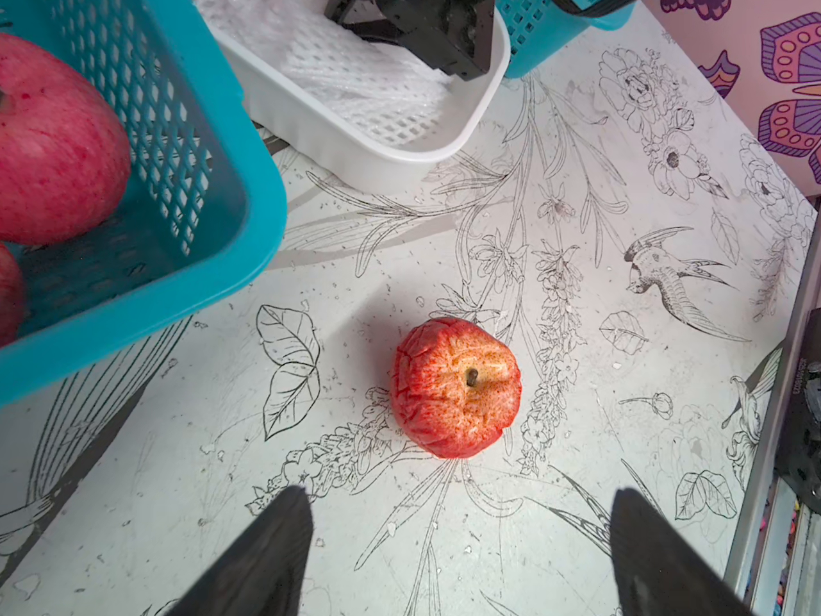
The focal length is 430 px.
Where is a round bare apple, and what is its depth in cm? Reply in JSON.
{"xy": [456, 386], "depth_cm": 20.7}
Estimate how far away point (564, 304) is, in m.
0.329
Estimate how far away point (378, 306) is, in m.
0.267
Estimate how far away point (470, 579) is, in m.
0.238
